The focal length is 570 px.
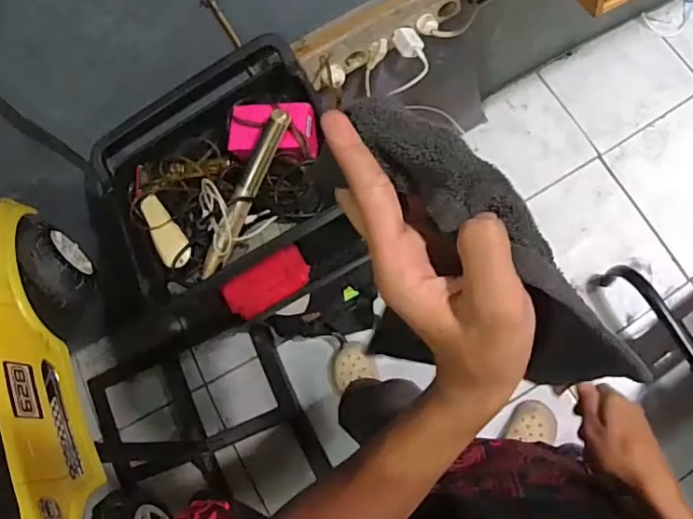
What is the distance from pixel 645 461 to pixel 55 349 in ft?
2.55

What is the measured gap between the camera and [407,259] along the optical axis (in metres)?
0.25

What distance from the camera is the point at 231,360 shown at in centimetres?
146.9

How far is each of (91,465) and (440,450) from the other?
62.0 centimetres

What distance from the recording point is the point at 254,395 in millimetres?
1418

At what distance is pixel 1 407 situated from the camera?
25.21 inches

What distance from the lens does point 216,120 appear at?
0.90 meters

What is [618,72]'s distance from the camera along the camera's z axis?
1.37m

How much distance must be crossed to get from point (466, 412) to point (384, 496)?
85 millimetres

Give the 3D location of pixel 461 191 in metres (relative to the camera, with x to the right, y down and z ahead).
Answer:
(0.051, -0.030, 0.251)

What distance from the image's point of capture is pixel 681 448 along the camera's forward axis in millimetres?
1120

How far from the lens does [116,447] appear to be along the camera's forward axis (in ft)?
4.88

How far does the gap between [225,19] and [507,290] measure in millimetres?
683

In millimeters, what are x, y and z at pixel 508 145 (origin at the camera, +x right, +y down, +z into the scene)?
(416, -292, 1418)

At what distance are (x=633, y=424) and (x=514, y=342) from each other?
0.908 feet

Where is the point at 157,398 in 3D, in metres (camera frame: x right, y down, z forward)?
(-0.527, 0.389, 1.492)

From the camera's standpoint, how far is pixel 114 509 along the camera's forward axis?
67.9 centimetres
